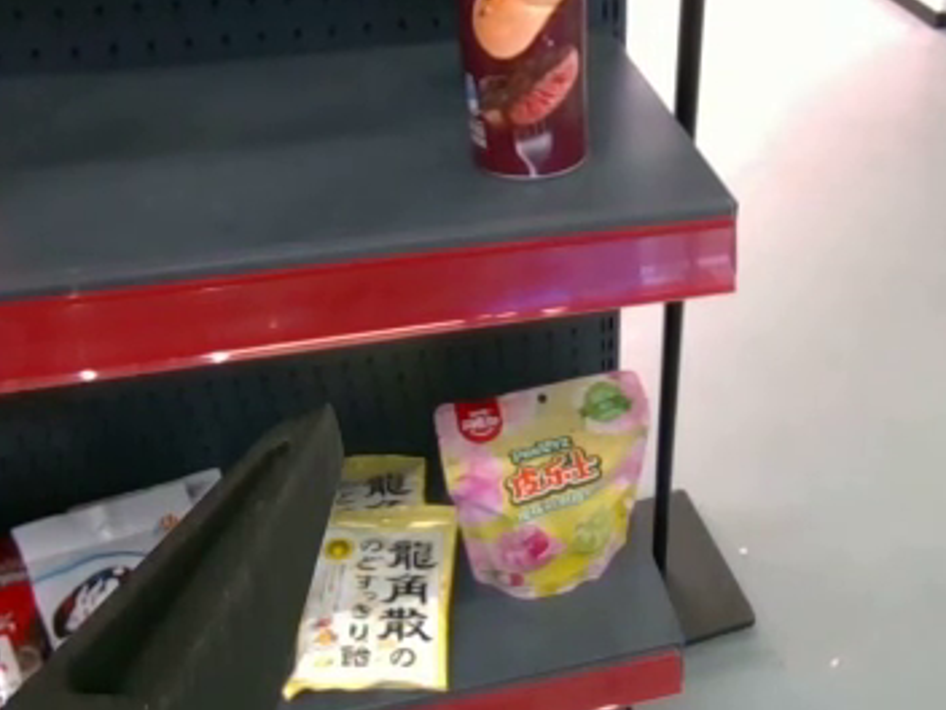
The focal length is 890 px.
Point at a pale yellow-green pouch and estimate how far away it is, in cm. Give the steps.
Position in the image: (544, 482)
Opposite edges: (459, 509), (643, 470)
Size in the image = sqrt((643 - 459)^2 + (509 - 470)^2) = 188 px
Real size: about 16.6 cm
Depth = focal length * real size / size in the image = 890 * 16.6 / 188 = 78.6 cm
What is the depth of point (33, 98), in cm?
58.5
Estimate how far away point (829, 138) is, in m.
2.761
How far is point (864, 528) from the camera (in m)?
1.662
